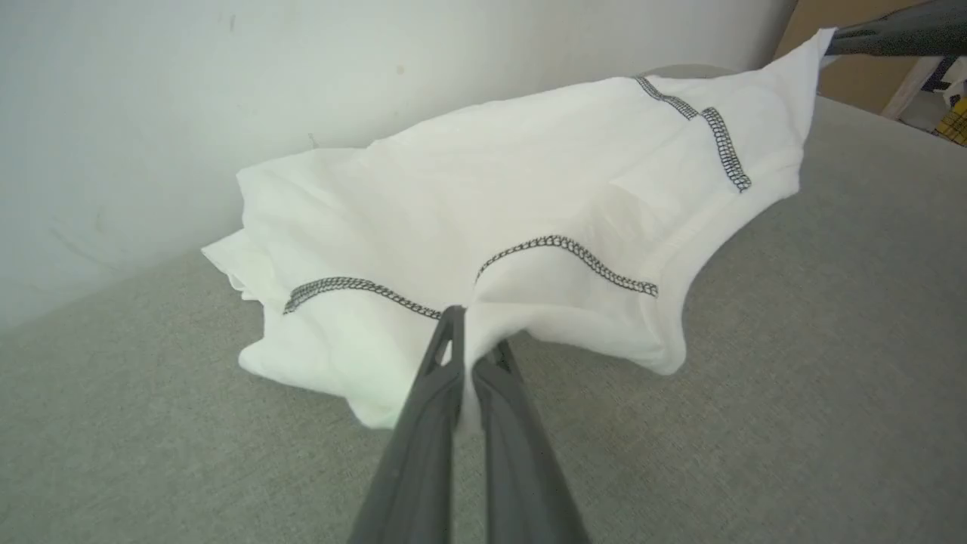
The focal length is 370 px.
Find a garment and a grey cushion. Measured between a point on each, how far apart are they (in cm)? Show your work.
Garment: pixel (542, 210), depth ~ 25.5 cm
Grey cushion: pixel (794, 444), depth ~ 15.7 cm
Difference in the image plane ~ 15.2 cm
Depth difference = 25.5 - 15.7 = 9.8 cm
Total distance = sqrt(difference in the image plane**2 + depth difference**2) = sqrt(15.2**2 + 9.8**2) = 18.1 cm
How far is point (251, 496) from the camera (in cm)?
15.7
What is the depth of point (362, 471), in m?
0.16
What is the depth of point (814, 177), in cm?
27.4
